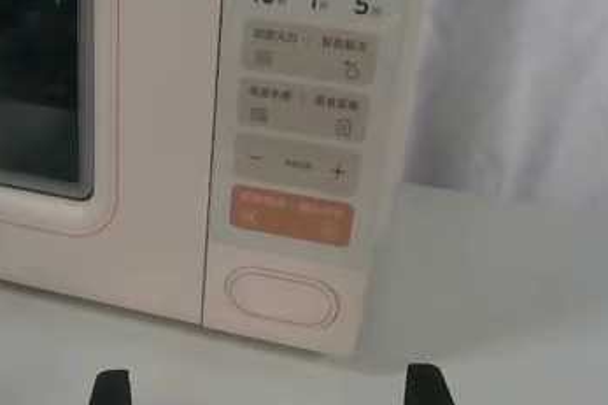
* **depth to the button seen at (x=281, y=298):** 13.8 in
